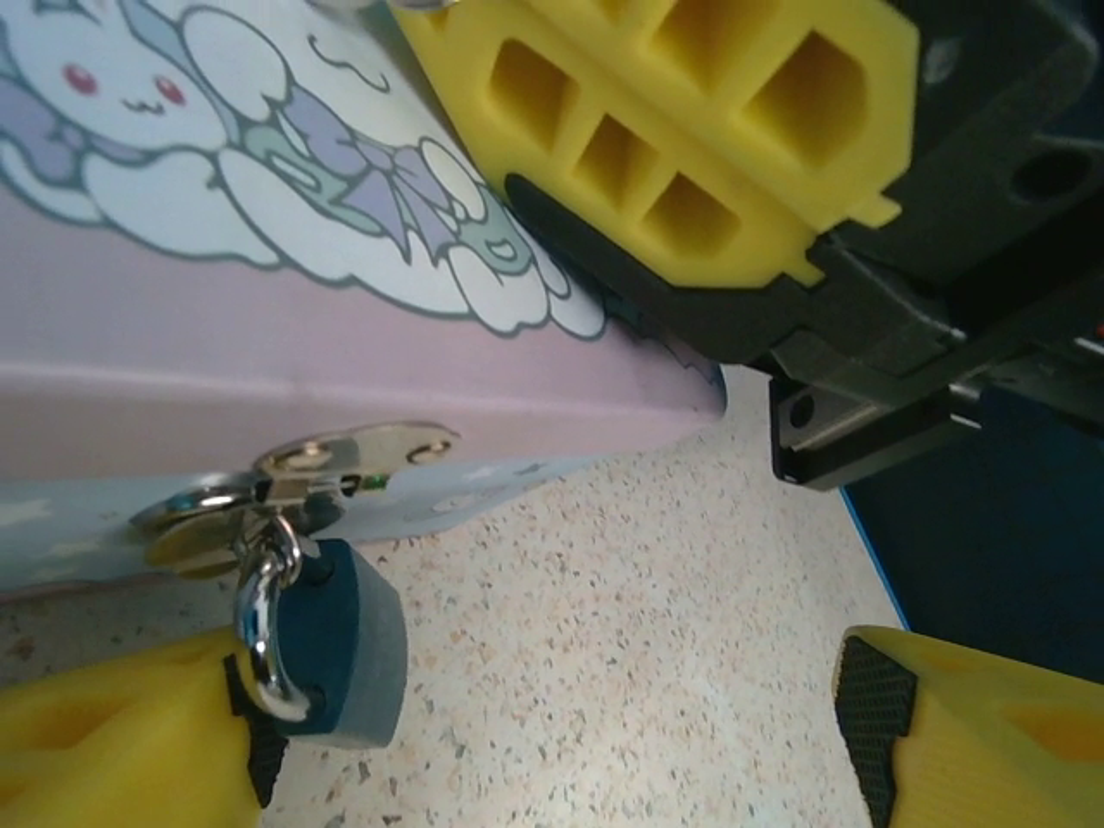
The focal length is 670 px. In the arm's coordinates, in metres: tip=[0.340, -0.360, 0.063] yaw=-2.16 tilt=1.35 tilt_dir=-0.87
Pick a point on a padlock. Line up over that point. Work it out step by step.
Padlock: pixel (345, 647)
Going straight down, the gripper lands at: (330, 731)
Error right in the picture ≈ -0.024 m (as if seen from straight overhead; perspective puts the point's pixel right of the landing spot)
Error up in the picture ≈ -0.003 m
Picture right, in the arm's axes = (cos(yaw), sin(yaw)) = (cos(-2.16), sin(-2.16)) = (-0.556, -0.831)
Picture up, in the arm's axes = (-sin(yaw), cos(yaw)) = (0.831, -0.556)
Move = error right × picture right + error up × picture up = -0.024 × (-0.556, -0.831) + (-0.003) × (0.831, -0.556) = (0.011, 0.022) m
Target = tip + move = (0.340, -0.360) + (0.011, 0.022) = (0.351, -0.338) m
Distance to move = √(0.011² + 0.022²) = 0.025 m
Lined up before moving (within 0.02 m)? 0.025 ≥ 0.02, so no
